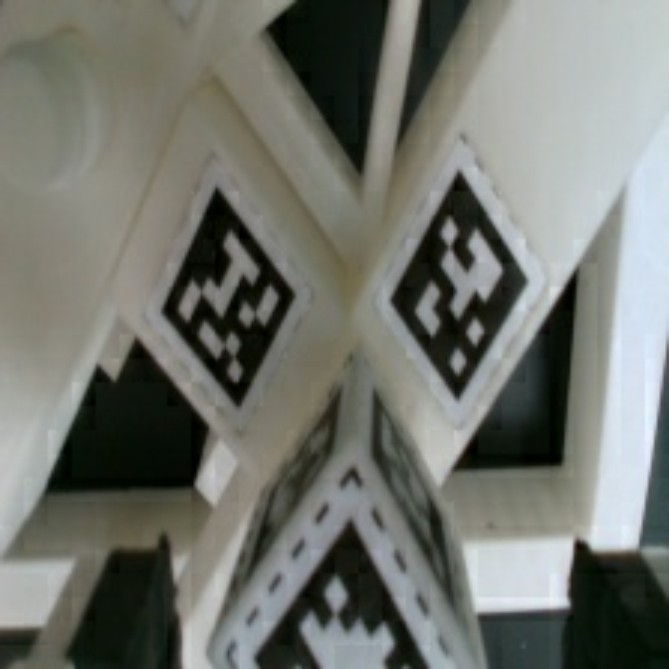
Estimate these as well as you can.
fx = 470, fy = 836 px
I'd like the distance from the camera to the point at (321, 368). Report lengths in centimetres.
10.3 cm.
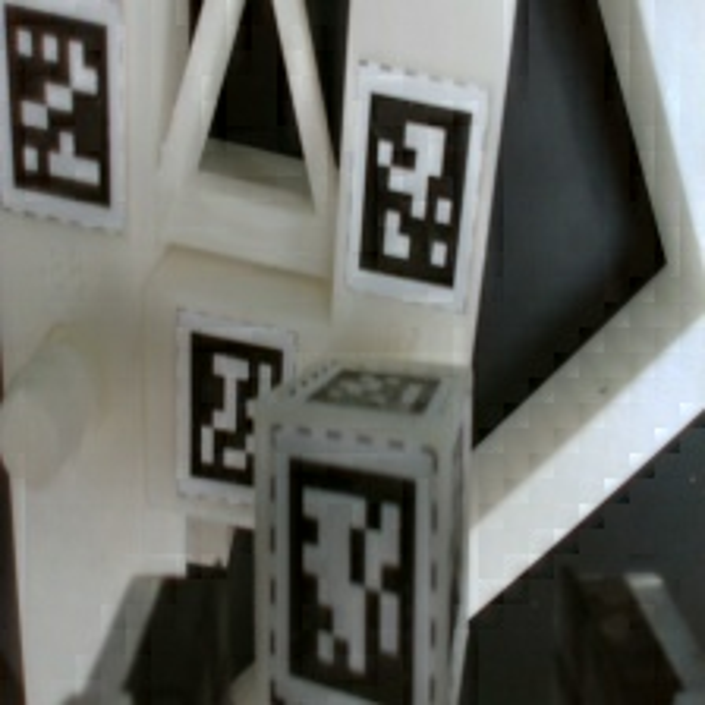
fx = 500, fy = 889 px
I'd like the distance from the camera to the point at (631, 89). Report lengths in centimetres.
18.0 cm.
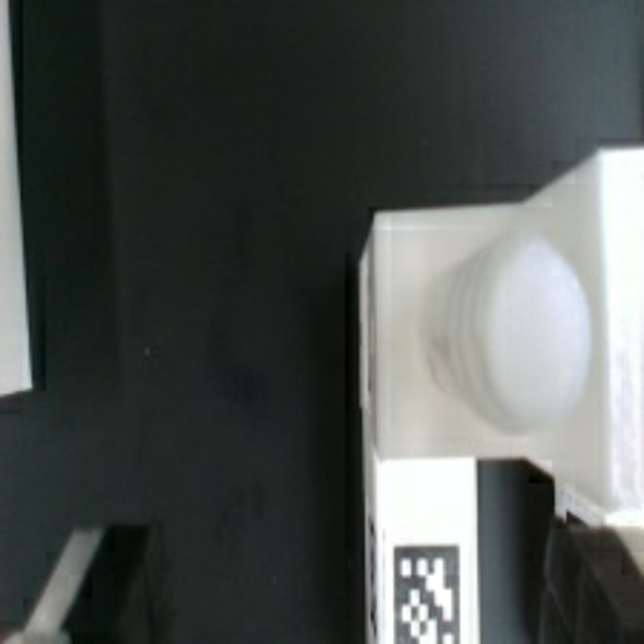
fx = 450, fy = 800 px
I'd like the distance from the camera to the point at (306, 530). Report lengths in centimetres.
16.7 cm.
